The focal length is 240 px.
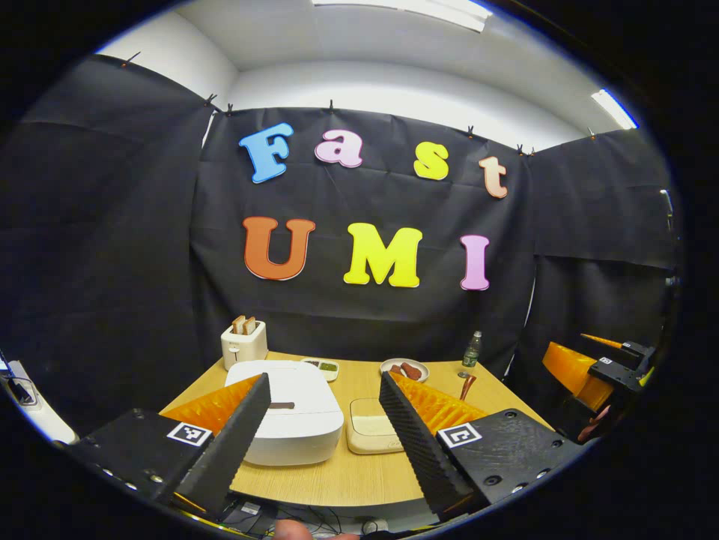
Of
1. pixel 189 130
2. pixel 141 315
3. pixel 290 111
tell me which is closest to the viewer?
pixel 141 315

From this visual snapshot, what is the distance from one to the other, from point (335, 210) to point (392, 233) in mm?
272

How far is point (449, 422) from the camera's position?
8.3cm

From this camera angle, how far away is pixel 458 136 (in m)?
1.011

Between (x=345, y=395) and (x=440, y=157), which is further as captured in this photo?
(x=440, y=157)

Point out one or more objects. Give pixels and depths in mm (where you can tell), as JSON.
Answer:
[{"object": "white rice cooker", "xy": [291, 413]}, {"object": "white toaster", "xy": [243, 343], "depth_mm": 645}, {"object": "small dish", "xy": [323, 368]}, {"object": "wooden table", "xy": [336, 481]}]

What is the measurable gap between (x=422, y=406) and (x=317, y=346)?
37.95 inches

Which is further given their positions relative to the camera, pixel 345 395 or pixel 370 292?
pixel 370 292

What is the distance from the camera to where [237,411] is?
0.084m

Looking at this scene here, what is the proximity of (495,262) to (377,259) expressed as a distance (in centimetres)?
58.7

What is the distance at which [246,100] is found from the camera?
862 millimetres

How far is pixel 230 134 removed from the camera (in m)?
0.868

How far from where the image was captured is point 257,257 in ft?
3.114

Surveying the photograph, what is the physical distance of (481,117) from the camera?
102.6 centimetres

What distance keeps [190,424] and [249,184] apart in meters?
1.088

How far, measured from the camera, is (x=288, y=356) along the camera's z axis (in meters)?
0.876

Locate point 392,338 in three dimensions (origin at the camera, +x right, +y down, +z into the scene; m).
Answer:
(0.154, 0.353, 1.046)

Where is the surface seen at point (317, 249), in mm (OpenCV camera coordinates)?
(-174, -99, 995)
